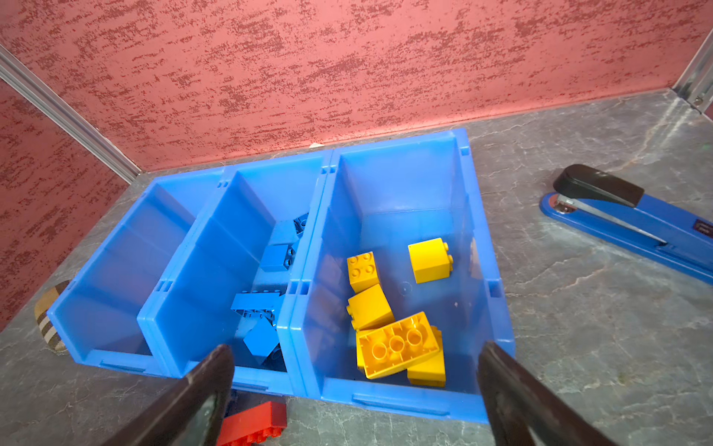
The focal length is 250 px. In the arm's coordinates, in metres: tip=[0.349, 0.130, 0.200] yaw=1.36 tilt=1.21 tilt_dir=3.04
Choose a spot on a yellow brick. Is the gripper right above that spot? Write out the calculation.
Yellow brick: at (370, 310)
Where the gripper would land: (404, 411)
Offset right in the picture ~ -0.026 m
Offset up in the picture ~ 0.083 m
Picture right, in the arm's axes = (cos(yaw), sin(yaw)) = (cos(1.36), sin(1.36)) = (0.209, 0.978)
Picture up, in the arm's axes = (-sin(yaw), cos(yaw)) = (-0.978, 0.209)
Move = offset right * picture right + offset up * picture up = -0.026 * (0.209, 0.978) + 0.083 * (-0.978, 0.209) = (-0.087, -0.008) m
Target = tip + move = (0.349, 0.130) + (-0.087, -0.008) = (0.262, 0.122) m
Distance to move = sqrt((-0.087)**2 + (-0.008)**2) = 0.087 m
Lined up (within 0.02 m)? 0.087 >= 0.02, so no
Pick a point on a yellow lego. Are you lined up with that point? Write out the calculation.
Yellow lego: at (432, 261)
Where the gripper would land: (404, 411)
Offset right in the picture ~ 0.046 m
Offset up in the picture ~ 0.126 m
Picture right, in the arm's axes = (cos(yaw), sin(yaw)) = (cos(1.36), sin(1.36)) = (0.209, 0.978)
Picture up, in the arm's axes = (-sin(yaw), cos(yaw)) = (-0.978, 0.209)
Move = offset right * picture right + offset up * picture up = 0.046 * (0.209, 0.978) + 0.126 * (-0.978, 0.209) = (-0.114, 0.071) m
Target = tip + move = (0.349, 0.130) + (-0.114, 0.071) = (0.235, 0.201) m
Distance to move = sqrt((-0.114)**2 + 0.071**2) = 0.134 m
Lined up (within 0.02 m)? 0.134 >= 0.02, so no
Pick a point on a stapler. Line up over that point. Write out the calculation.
Stapler: at (602, 205)
Where the gripper would land: (404, 411)
Offset right in the picture ~ 0.223 m
Offset up in the picture ~ 0.156 m
Picture right, in the arm's axes = (cos(yaw), sin(yaw)) = (cos(1.36), sin(1.36)) = (0.209, 0.978)
Picture up, in the arm's axes = (-sin(yaw), cos(yaw)) = (-0.978, 0.209)
Move = offset right * picture right + offset up * picture up = 0.223 * (0.209, 0.978) + 0.156 * (-0.978, 0.209) = (-0.106, 0.251) m
Target = tip + move = (0.349, 0.130) + (-0.106, 0.251) = (0.243, 0.381) m
Distance to move = sqrt((-0.106)**2 + 0.251**2) = 0.272 m
Lined up before the move (within 0.02 m)? 0.272 >= 0.02, so no
